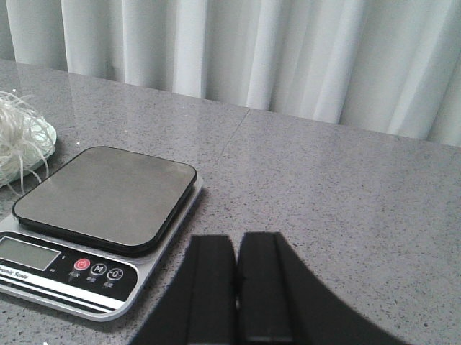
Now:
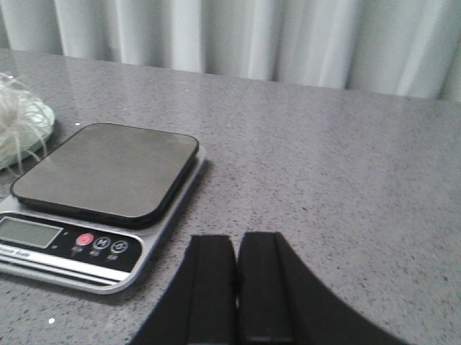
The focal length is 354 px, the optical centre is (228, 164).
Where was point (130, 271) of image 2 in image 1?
[124, 300]
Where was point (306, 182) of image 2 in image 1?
[298, 217]
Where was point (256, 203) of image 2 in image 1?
hidden
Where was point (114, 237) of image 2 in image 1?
[110, 264]
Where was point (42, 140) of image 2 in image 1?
[44, 159]
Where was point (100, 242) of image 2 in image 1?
[97, 268]
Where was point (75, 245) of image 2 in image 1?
[72, 270]
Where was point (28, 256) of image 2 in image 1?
[26, 278]
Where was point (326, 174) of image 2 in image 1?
[317, 210]
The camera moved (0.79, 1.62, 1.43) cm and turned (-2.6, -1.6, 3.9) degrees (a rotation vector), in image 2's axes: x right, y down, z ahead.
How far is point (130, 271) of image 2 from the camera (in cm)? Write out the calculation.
Same point in image 1: (124, 300)
Lens distortion: small
With the camera's turn undone = (124, 300) rotated by (2.6, 1.6, -3.9) degrees = (145, 287)
Parallax in y = 287 - 271 = 16 px
Pixels from centre = 287 - 164 = 123 px
Depth = (focal length * move down - pixels from centre * move ahead) / parallax = (354 * 1.62 - 123 * 1.43) / 16 = (573.48 - 175.89) / 16 = 397.59 / 16 = 24.8 cm
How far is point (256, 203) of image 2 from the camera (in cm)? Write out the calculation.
Same point in image 1: hidden, so can't triangulate
Estimated depth ~ 35.7 cm
